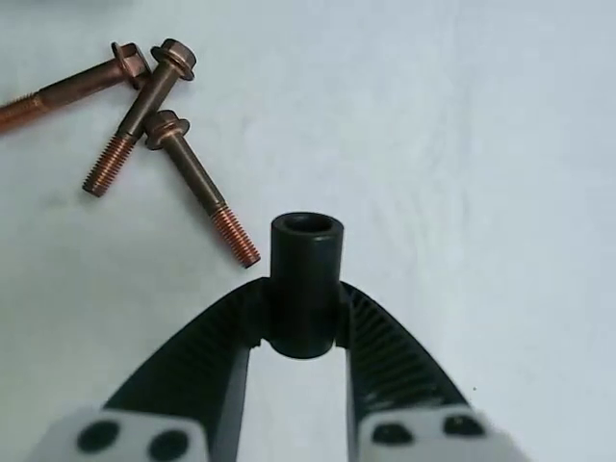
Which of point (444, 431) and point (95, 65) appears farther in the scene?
point (95, 65)

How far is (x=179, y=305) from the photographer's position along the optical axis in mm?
184

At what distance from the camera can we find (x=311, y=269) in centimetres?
11.2

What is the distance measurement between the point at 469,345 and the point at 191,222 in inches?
5.32

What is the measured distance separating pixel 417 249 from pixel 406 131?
0.189 feet

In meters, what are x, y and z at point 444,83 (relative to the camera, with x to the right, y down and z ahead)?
(0.063, -0.074, 0.216)

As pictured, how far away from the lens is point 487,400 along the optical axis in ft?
0.628

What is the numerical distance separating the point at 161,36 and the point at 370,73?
100mm

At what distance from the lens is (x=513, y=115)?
21.7cm

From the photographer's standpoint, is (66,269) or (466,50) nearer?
(66,269)

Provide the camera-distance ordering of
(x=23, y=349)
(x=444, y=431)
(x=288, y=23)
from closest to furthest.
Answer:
(x=444, y=431), (x=23, y=349), (x=288, y=23)

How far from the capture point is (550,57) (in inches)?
8.86

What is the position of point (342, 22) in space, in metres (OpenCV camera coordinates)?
(0.012, -0.104, 0.216)

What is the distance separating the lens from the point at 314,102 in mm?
207

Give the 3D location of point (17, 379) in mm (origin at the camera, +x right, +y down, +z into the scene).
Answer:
(-119, 59, 172)

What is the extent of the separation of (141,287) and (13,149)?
82 mm

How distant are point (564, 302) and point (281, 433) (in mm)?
141

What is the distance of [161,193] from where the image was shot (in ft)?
0.629

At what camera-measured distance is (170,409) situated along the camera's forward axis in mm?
79

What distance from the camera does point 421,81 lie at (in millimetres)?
215

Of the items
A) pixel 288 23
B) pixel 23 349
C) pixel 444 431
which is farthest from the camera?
pixel 288 23

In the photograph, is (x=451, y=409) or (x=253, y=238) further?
(x=253, y=238)

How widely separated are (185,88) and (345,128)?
0.076 m
